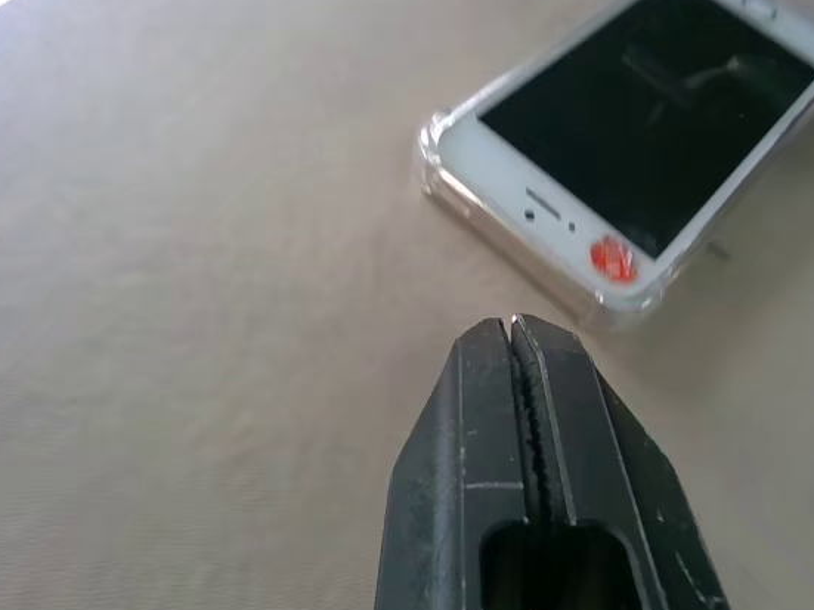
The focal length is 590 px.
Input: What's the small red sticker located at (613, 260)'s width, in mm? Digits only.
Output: 11
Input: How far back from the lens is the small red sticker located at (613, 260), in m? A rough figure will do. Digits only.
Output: 0.12
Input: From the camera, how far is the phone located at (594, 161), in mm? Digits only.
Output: 133
